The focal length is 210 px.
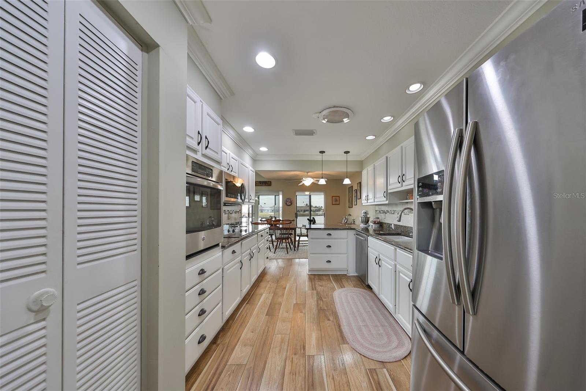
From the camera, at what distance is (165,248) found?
1.05m

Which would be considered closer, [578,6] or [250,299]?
[578,6]

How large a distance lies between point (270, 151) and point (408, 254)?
145 inches

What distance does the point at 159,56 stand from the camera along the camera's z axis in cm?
102

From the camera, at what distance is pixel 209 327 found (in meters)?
1.79

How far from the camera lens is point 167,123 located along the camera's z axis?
42.3 inches

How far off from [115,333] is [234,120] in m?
2.79

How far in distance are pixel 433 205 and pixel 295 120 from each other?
2.34 metres

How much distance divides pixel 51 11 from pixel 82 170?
18.8 inches

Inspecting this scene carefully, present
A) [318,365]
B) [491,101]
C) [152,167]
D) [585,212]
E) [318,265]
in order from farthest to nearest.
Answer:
[318,265]
[318,365]
[152,167]
[491,101]
[585,212]

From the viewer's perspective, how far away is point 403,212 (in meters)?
2.98

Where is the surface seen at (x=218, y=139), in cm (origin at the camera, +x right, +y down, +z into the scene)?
(-75, -56, 206)

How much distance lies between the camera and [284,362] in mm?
1708

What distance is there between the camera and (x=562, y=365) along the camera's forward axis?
0.52m

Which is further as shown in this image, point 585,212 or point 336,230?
point 336,230

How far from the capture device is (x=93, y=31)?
750 millimetres

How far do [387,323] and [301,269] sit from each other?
222 centimetres

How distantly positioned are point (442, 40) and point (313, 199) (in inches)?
263

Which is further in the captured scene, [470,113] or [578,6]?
[470,113]

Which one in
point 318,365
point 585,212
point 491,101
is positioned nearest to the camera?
point 585,212

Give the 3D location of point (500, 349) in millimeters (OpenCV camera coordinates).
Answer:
(676, 501, 670)

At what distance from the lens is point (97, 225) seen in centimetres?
78

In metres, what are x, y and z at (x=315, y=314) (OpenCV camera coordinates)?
(0.27, 1.42, 2.46)
